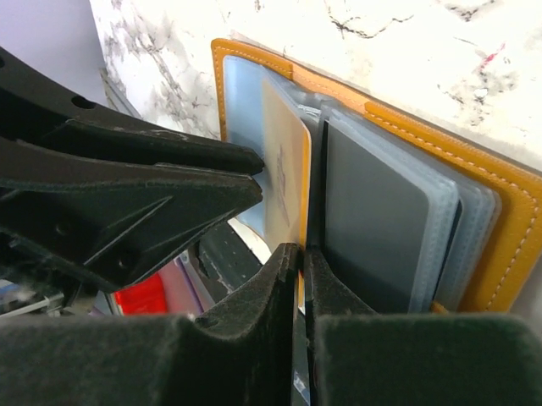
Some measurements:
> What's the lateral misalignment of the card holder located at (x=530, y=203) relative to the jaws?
Right: 5.0 cm
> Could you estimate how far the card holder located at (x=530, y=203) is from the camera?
7.6 cm
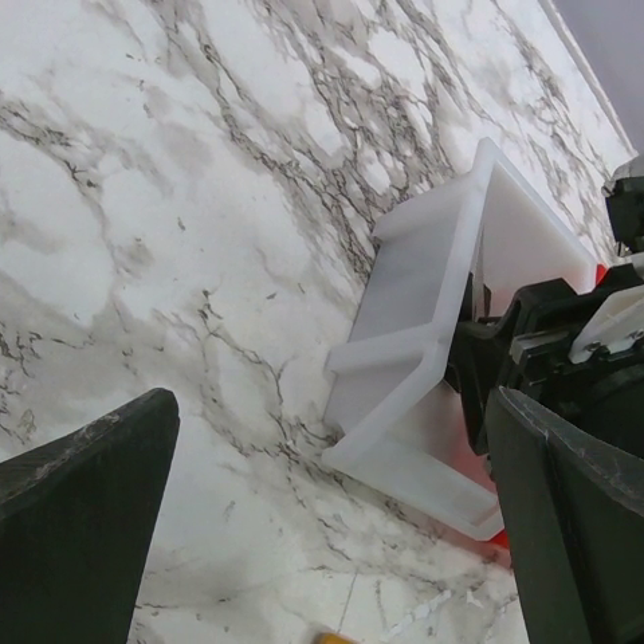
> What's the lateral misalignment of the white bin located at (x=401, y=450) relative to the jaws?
Right: 2.6 cm
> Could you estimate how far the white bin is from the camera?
27.0 cm
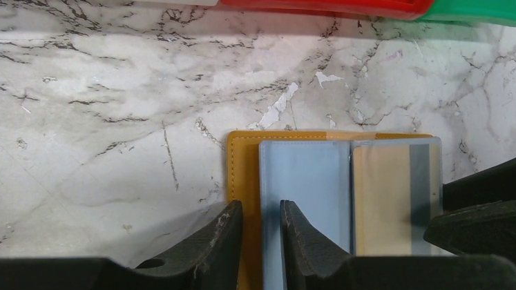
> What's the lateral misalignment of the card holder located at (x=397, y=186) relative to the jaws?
Right: 8.0 cm
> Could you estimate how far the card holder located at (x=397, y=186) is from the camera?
18.0 cm
